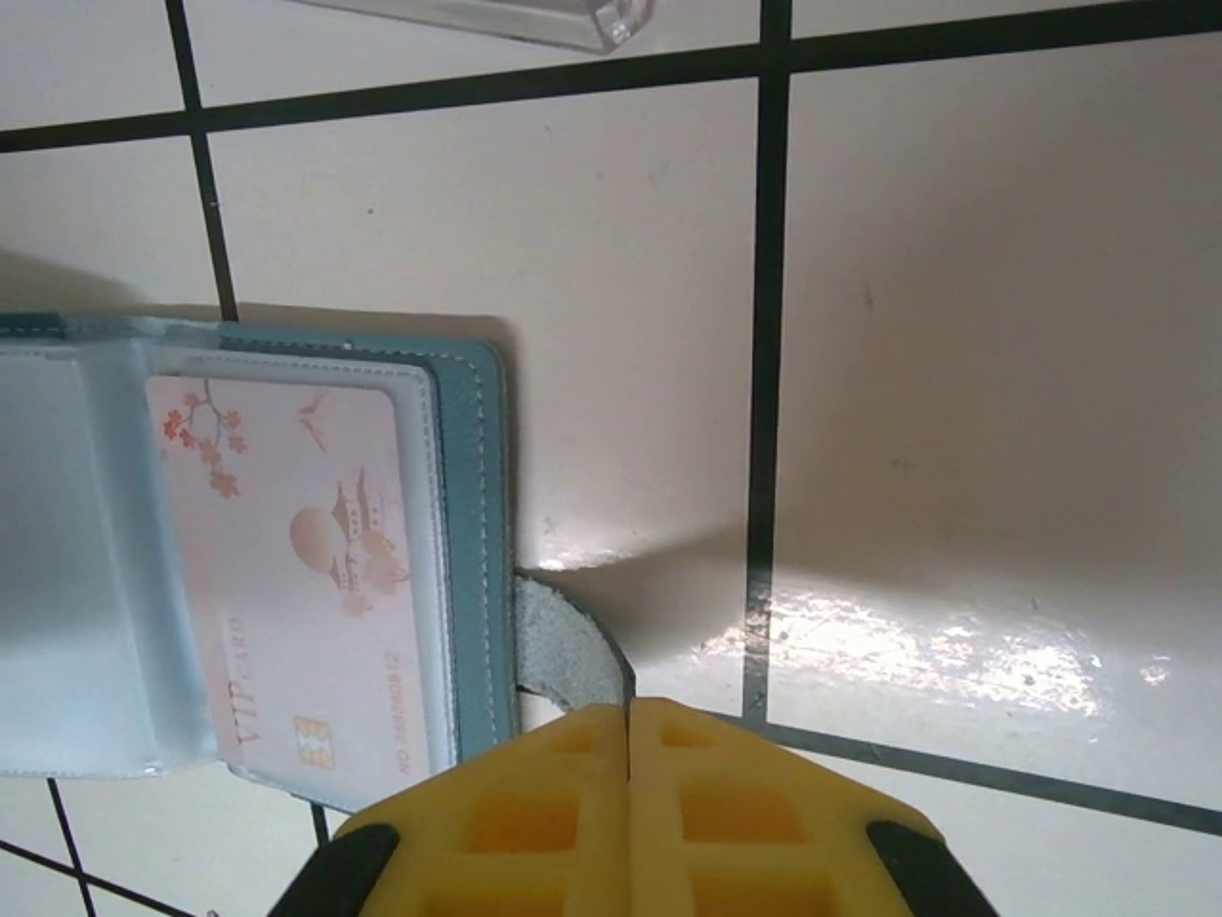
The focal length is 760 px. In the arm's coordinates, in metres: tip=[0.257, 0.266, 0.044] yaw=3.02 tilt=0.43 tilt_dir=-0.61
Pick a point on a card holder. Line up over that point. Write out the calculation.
Card holder: pixel (482, 497)
Where the gripper would land: (701, 628)
Error right in the picture ≈ -0.036 m
Error up in the picture ≈ 0.021 m
Picture right, in the arm's axes = (cos(yaw), sin(yaw)) = (cos(3.02), sin(3.02)) = (-0.993, 0.121)
Picture up, in the arm's axes = (-sin(yaw), cos(yaw)) = (-0.121, -0.993)
Move = error right × picture right + error up × picture up = -0.036 × (-0.993, 0.121) + 0.021 × (-0.121, -0.993) = (0.033, -0.025) m
Target = tip + move = (0.257, 0.266) + (0.033, -0.025) = (0.290, 0.241) m
Distance to move = √(0.033² + (-0.025)²) = 0.041 m
Already lined up (within 0.02 m)? 0.041 ≥ 0.02, so no
